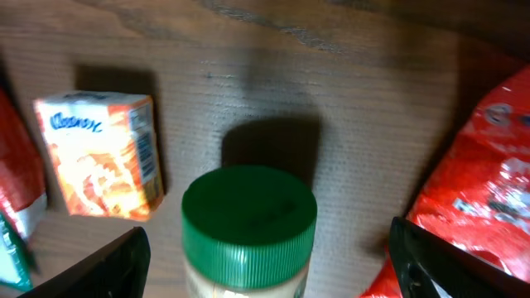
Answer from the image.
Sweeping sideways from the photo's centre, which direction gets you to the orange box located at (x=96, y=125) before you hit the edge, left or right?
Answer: Left.
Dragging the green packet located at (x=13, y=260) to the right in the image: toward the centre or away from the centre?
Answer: Toward the centre.
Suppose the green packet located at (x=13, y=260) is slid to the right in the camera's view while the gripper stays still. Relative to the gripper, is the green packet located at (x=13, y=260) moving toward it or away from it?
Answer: Toward it.
